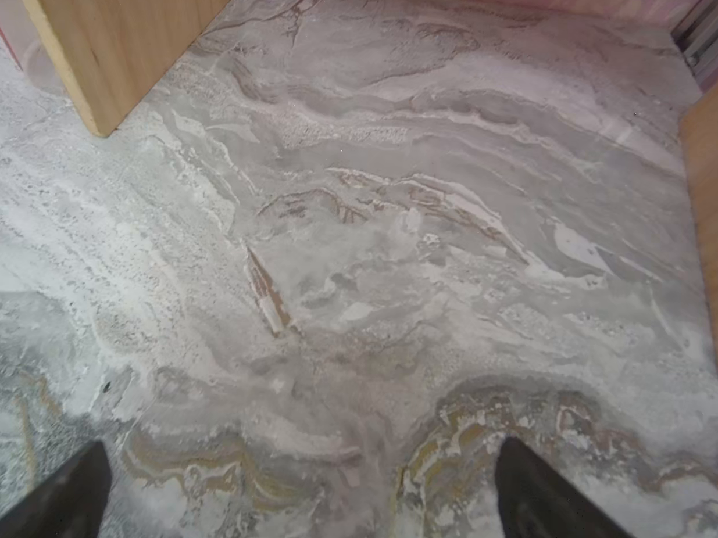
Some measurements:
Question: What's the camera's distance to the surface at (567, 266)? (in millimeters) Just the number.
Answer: 252

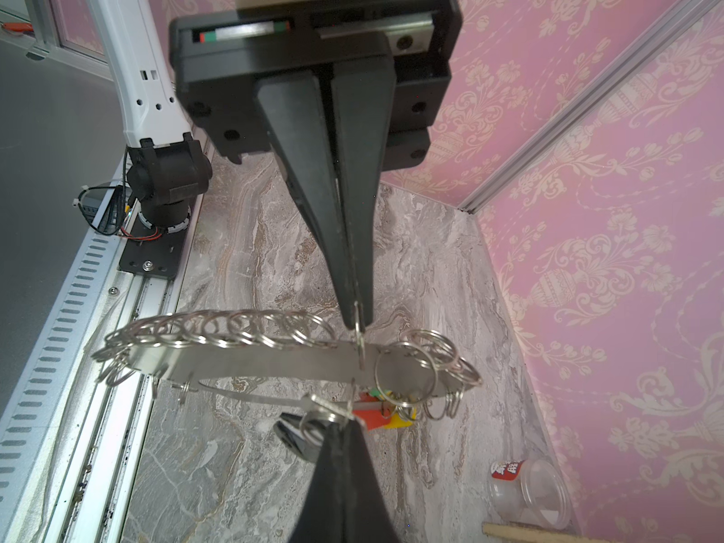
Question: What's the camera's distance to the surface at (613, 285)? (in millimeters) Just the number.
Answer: 625

